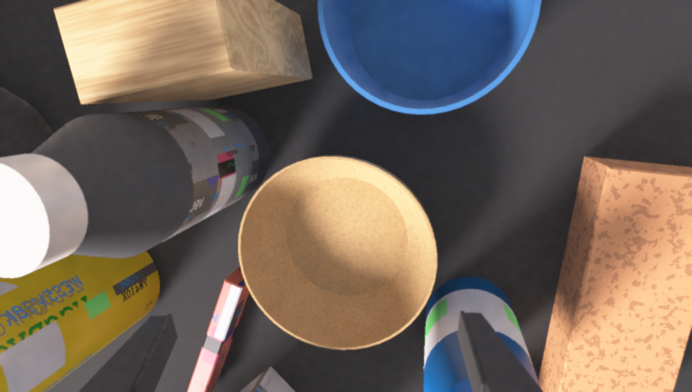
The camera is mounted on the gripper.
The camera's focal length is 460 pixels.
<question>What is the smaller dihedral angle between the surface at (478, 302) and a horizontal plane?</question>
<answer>around 90°</answer>
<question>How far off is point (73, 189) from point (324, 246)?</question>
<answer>around 13.1 cm</answer>
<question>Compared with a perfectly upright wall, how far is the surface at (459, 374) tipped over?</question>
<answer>around 26°</answer>
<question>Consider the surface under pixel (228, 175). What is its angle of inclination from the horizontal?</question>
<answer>around 90°</answer>
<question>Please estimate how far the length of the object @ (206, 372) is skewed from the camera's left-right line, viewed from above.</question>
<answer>around 69°</answer>
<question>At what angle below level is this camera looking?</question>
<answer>around 74°</answer>
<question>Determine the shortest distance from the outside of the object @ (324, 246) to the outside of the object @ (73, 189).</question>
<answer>around 0.7 cm</answer>
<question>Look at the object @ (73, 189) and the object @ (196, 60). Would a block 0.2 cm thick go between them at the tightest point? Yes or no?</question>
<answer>yes</answer>
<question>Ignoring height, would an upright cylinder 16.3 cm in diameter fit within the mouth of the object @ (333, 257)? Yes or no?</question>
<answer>no</answer>
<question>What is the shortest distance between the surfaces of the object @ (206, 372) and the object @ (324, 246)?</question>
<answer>around 1.3 cm</answer>
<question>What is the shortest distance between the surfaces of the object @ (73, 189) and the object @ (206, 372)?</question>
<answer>around 3.7 cm</answer>
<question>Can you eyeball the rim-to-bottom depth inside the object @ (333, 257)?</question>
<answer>around 2.8 cm</answer>
